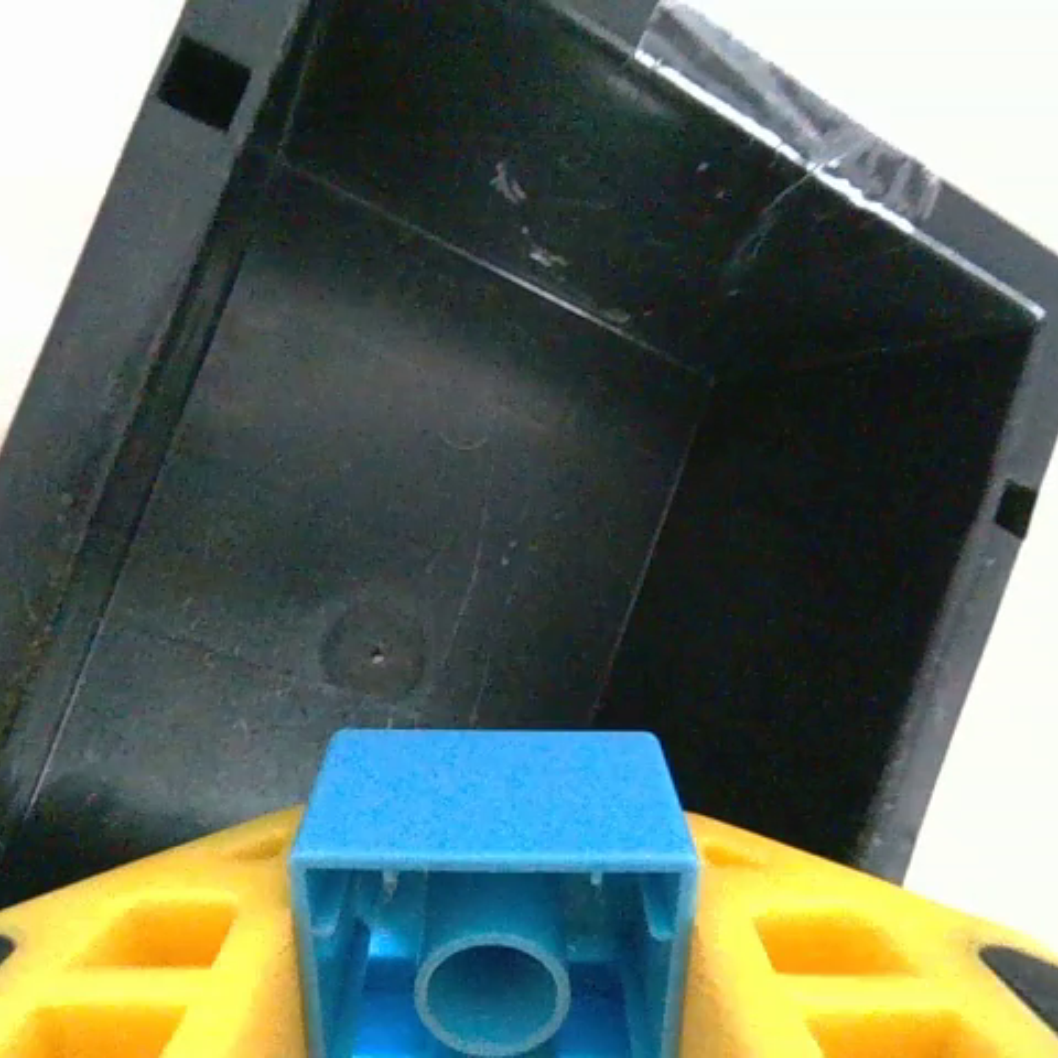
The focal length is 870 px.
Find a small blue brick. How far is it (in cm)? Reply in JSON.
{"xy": [422, 946], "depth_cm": 7.3}
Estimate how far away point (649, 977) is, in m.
0.073
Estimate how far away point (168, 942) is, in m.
0.072
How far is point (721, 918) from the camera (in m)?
0.068
